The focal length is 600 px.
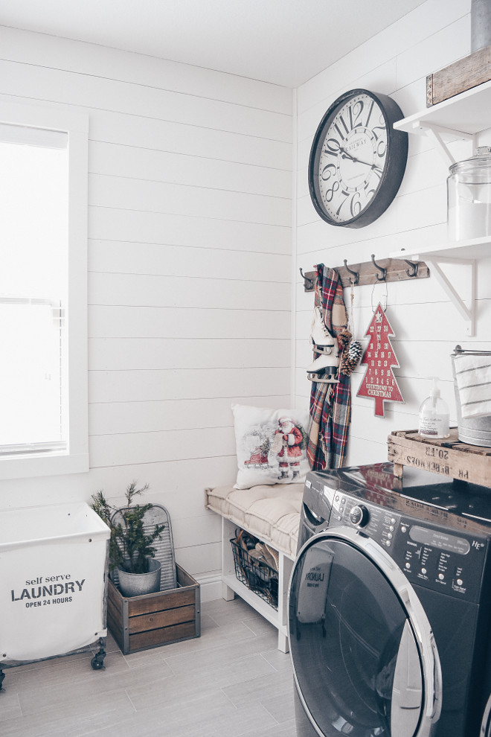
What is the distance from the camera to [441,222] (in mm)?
2135

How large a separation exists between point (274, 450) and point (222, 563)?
0.61 metres

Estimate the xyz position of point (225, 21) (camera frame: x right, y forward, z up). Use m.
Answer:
(-0.08, 2.38, 1.37)

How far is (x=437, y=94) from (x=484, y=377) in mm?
822

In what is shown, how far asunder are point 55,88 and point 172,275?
2.96 feet

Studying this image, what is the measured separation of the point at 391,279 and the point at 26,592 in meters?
1.79

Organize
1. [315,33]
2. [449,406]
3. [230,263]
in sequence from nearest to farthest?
1. [449,406]
2. [315,33]
3. [230,263]

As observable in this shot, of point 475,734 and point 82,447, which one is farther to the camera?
point 82,447

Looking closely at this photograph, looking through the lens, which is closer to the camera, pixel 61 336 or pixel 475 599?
pixel 475 599

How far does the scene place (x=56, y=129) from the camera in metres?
2.49

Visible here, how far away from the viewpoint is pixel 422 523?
129 centimetres

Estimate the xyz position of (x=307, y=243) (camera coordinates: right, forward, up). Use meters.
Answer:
(0.30, 2.94, 0.61)

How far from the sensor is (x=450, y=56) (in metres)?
2.08

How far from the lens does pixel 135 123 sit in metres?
2.66

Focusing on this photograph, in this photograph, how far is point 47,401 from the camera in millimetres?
2584

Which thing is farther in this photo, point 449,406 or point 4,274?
point 4,274

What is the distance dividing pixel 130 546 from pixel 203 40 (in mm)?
2165

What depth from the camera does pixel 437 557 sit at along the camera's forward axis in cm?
124

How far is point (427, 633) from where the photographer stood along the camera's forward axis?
1.19 meters

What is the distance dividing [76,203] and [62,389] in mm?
797

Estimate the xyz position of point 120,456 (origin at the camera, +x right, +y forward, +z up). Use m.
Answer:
(-0.56, 2.69, -0.39)

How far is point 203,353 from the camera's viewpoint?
286 centimetres

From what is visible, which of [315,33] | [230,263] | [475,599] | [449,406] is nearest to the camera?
[475,599]
